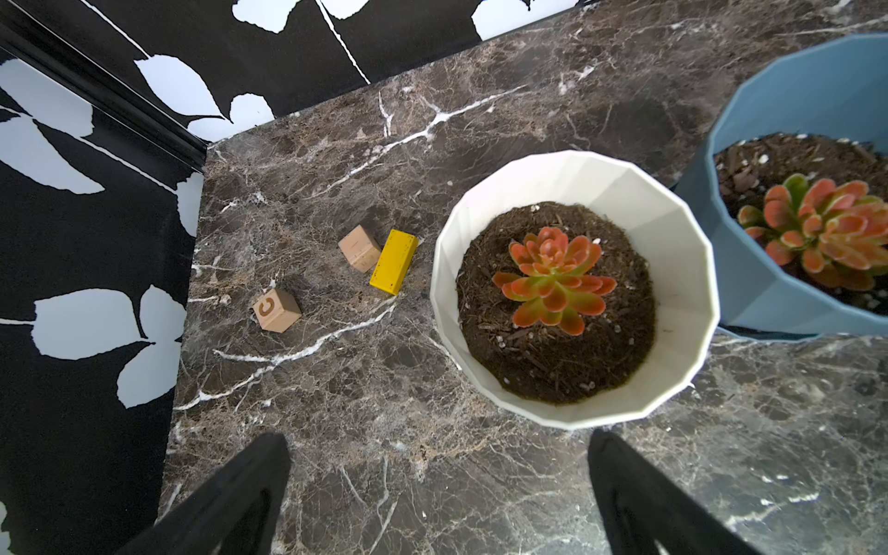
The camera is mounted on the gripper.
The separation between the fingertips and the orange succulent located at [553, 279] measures 11.7 cm.
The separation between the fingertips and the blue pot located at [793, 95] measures 26.5 cm.
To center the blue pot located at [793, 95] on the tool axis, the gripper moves 20.6 cm to the right and 9.1 cm up.
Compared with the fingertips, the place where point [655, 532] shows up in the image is lower.
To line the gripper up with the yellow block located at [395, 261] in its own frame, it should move 4.1 cm to the left and 4.7 cm down.
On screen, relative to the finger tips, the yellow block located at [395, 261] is higher.
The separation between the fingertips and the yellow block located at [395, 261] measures 22.9 cm.
